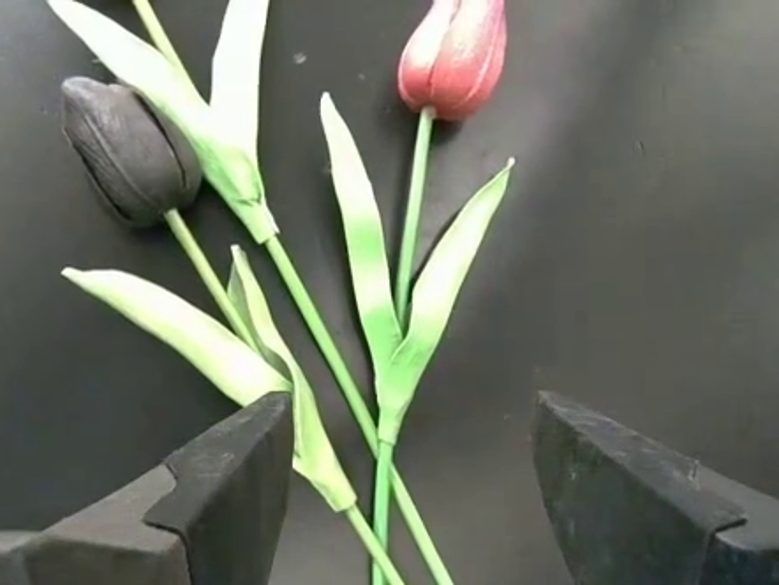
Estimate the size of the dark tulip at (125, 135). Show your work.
Actual size ~ 4.3 cm
Edge pixels: (96, 81), (166, 210)
Apparent size = sqrt((166 - 96)**2 + (210 - 81)**2) = 147 px
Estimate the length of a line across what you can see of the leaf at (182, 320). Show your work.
Actual size ~ 1.4 cm
Edge pixels: (166, 342), (193, 305)
Apparent size = sqrt((193 - 166)**2 + (342 - 305)**2) = 46 px
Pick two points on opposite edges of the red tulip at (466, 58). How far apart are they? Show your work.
Actual size ~ 3.4 cm
Edge pixels: (405, 50), (501, 64)
Apparent size = sqrt((501 - 405)**2 + (64 - 50)**2) = 97 px
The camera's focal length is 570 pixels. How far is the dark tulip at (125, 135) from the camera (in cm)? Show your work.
Distance from the camera = focal length * actual size / apparent size = 570 * 4.3 / 147 = 16.7 cm
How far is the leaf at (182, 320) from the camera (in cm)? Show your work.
Distance from the camera = focal length * actual size / apparent size = 570 * 1.4 / 46 = 17.3 cm
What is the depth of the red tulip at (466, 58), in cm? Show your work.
Distance from the camera = focal length * actual size / apparent size = 570 * 3.4 / 97 = 20.0 cm
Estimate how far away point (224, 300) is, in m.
0.190
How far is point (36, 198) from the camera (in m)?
0.195
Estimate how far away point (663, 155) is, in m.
0.238
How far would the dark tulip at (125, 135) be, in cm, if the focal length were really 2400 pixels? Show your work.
Distance from the camera = focal length * actual size / apparent size = 2400 * 4.3 / 147 = 70.2 cm
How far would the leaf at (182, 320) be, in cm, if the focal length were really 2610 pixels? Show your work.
Distance from the camera = focal length * actual size / apparent size = 2610 * 1.4 / 46 = 79.4 cm
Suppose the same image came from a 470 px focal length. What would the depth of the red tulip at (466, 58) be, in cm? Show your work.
Distance from the camera = focal length * actual size / apparent size = 470 * 3.4 / 97 = 16.5 cm
